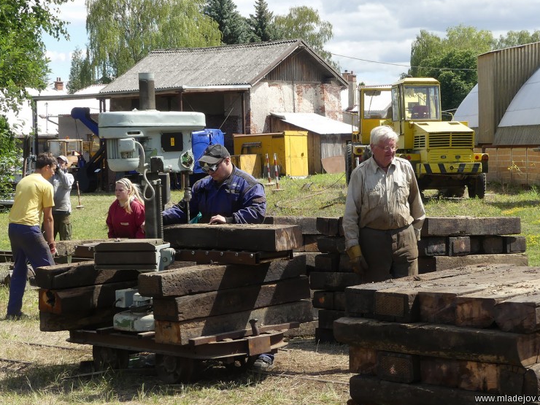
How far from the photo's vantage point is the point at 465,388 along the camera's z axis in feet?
14.8

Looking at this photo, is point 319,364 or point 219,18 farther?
point 219,18

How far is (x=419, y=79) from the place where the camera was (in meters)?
20.4

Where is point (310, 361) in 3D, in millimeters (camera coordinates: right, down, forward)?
(341, 1341, 7132)

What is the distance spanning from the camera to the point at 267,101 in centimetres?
3773

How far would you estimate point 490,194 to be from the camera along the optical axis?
71.6 feet

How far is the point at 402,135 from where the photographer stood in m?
20.7

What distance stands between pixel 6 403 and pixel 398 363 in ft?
9.84

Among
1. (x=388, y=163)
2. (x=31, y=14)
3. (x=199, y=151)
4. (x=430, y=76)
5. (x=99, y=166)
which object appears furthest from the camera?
(x=430, y=76)

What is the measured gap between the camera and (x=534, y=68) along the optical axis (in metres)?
31.4

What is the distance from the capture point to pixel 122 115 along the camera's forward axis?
283 inches

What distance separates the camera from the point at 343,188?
23.9 metres

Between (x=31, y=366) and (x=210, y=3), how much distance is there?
1950 inches

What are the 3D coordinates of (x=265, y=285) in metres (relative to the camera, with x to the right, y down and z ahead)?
(-0.04, 0.67, 6.79)

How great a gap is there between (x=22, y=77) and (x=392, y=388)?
12406mm

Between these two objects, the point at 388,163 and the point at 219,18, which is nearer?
the point at 388,163

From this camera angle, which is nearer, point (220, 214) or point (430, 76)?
point (220, 214)

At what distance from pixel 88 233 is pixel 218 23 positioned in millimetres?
37300

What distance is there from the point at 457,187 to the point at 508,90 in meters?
11.6

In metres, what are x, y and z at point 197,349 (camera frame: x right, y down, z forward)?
(-0.54, 1.09, 6.31)

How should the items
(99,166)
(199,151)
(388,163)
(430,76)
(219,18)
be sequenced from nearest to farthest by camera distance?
(388,163), (199,151), (99,166), (219,18), (430,76)

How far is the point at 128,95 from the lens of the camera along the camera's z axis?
34.9m

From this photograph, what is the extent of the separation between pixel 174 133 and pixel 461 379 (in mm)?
3882
